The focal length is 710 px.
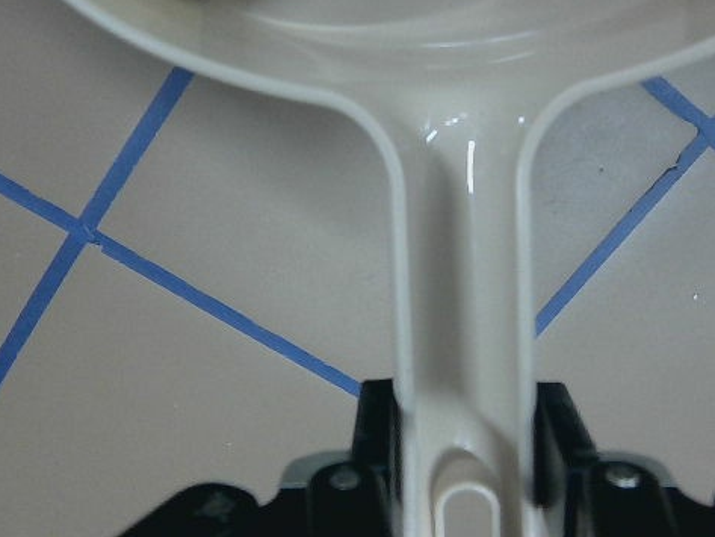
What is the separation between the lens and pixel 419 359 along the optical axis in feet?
0.499

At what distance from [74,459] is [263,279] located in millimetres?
166

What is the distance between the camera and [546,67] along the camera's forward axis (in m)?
0.162

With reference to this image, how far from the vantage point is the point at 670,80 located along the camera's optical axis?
1.141ft

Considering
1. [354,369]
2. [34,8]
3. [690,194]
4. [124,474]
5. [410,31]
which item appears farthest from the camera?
[124,474]

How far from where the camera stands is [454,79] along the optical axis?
16.0 centimetres

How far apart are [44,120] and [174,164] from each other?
2.51 inches

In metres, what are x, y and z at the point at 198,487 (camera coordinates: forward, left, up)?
(0.108, 0.023, -0.033)

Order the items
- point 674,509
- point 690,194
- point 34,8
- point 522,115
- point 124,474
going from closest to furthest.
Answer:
point 674,509
point 522,115
point 34,8
point 690,194
point 124,474

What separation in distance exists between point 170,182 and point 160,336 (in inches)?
3.57

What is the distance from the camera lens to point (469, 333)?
15.0 cm

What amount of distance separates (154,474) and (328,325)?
146 mm

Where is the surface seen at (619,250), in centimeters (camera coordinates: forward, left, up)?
(38.7, -14.7, 1.0)

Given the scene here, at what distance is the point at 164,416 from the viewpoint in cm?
42.8

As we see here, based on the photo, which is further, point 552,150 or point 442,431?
point 552,150

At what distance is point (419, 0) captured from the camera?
191 mm

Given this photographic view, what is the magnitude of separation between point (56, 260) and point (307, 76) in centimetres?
27.6

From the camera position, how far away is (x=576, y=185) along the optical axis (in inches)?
14.59

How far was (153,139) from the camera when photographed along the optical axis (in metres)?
0.360

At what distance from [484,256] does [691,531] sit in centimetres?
7.1

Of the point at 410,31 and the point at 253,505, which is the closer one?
the point at 253,505

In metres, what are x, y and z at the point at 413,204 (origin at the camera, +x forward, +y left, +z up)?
(0.150, -0.012, 0.014)

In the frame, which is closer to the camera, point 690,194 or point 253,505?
point 253,505
